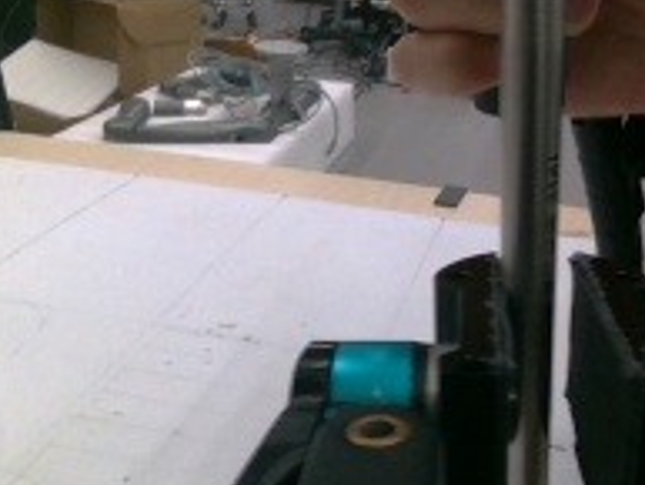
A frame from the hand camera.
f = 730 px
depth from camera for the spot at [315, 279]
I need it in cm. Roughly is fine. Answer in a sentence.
The z-distance from the camera to the spot at [315, 279] is 47 centimetres.
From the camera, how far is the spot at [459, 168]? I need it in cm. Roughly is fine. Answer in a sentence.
The depth of the spot at [459, 168] is 261 centimetres.
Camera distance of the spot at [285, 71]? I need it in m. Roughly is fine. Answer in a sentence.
The distance from the camera to the spot at [285, 71] is 2.31 metres.
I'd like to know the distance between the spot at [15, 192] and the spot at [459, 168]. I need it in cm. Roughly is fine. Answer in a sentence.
Measured in 3D, the distance from the spot at [15, 192] to the spot at [459, 168] is 215 centimetres.
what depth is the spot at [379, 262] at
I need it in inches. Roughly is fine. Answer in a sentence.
The depth of the spot at [379, 262] is 19 inches.
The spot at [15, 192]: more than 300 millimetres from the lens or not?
Yep.
